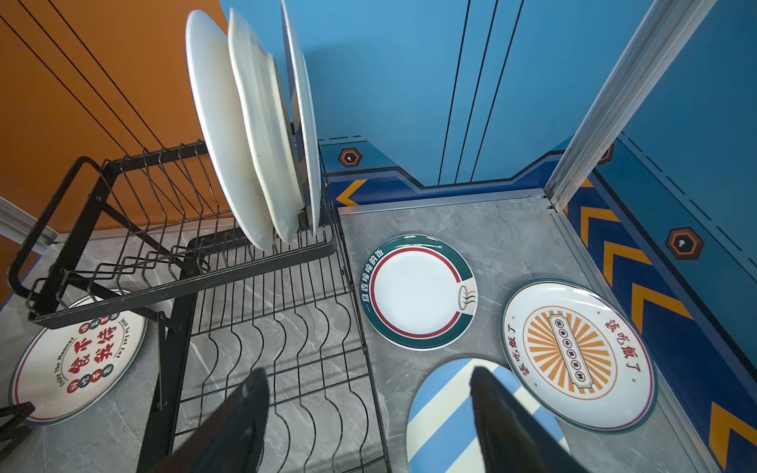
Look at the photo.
Report the depth value at the orange sunburst plate at x=573, y=356. Answer in centimetres. Round it.
=> Approx. 39 cm.
Report the depth value at the green-rimmed plate at x=418, y=292. Answer in centimetres. Round it.
=> Approx. 47 cm.
Quick one: lateral offset from the jaws to the green-rimmed plate at x=418, y=292? Answer in centimetres. Round it.
=> Right: 9 cm.
